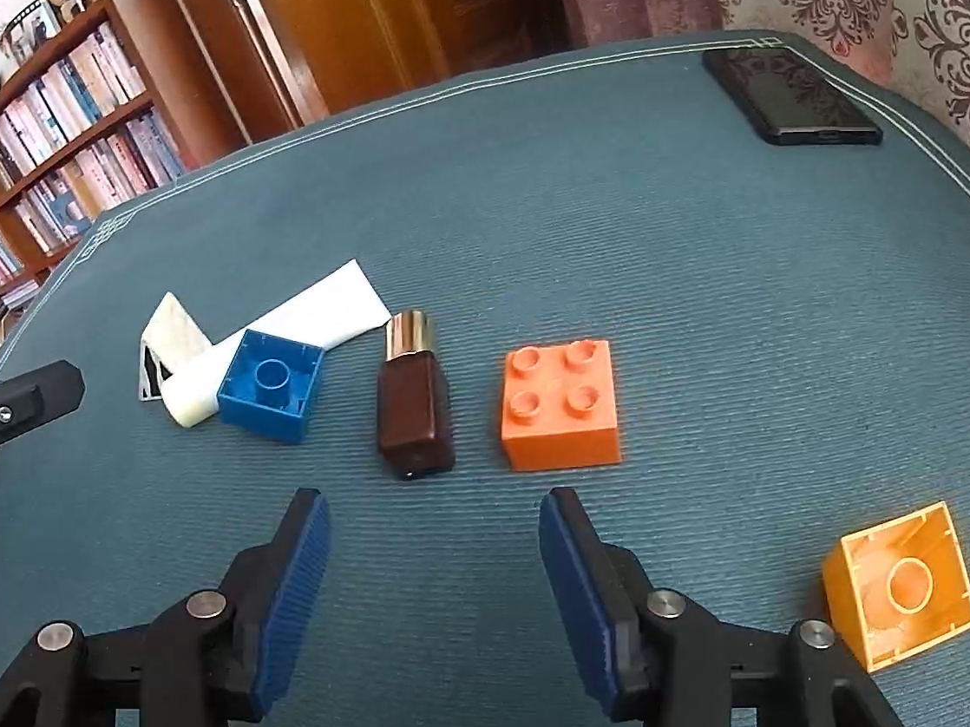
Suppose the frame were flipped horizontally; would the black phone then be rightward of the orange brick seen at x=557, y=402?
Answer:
No.
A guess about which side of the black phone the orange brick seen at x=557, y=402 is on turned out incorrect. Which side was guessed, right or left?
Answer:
Right.
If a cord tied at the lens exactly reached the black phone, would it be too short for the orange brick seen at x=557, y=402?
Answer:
No.
